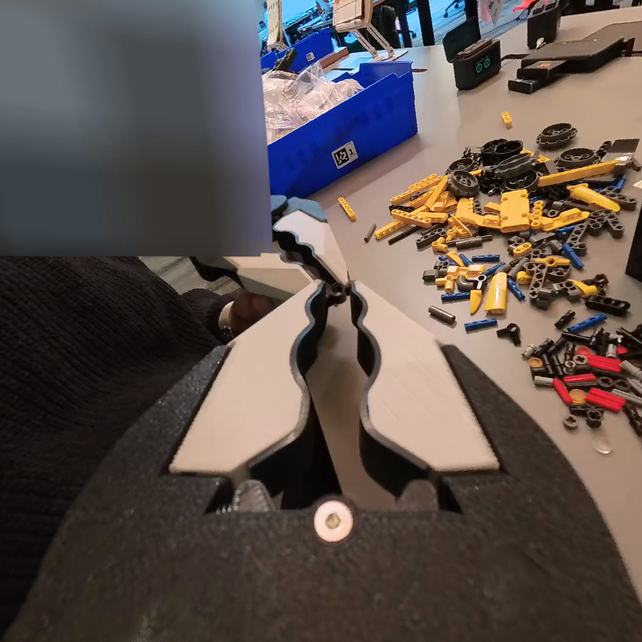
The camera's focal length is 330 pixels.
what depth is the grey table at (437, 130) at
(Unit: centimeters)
About 52.7 centimeters.
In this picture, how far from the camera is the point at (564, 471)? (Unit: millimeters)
The point at (564, 471) sits about 61 millimeters away.
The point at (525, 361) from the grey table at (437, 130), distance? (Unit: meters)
Around 0.471 meters, point to point.
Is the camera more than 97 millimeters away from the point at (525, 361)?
yes
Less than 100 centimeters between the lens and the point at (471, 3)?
no
